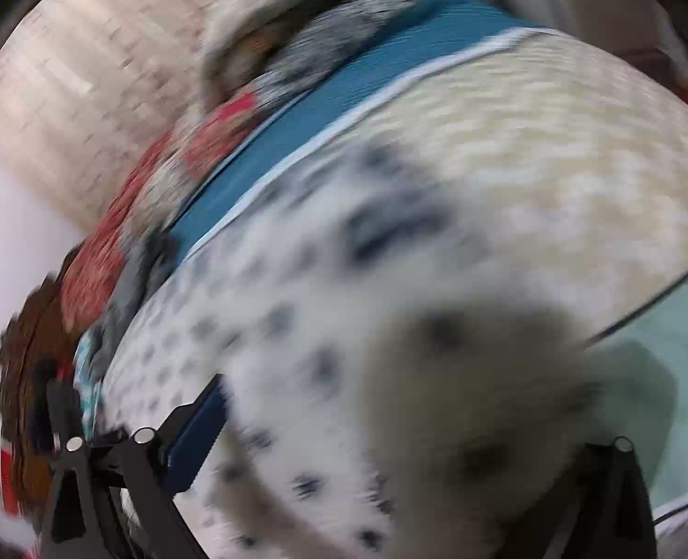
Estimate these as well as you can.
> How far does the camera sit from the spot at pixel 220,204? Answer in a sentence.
It's roughly 16.9 in from the lens.
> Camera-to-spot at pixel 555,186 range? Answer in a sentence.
The camera is 4.1 in from the spot at pixel 555,186.
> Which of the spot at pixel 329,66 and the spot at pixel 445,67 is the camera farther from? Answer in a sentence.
The spot at pixel 329,66 sits farther back.
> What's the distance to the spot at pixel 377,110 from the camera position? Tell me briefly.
9.5 in, roughly.
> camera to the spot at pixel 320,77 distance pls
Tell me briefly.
Estimated at 18.6 in.
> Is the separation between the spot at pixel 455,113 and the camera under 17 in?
yes
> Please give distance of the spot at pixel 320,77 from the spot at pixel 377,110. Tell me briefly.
Around 13.8 in.
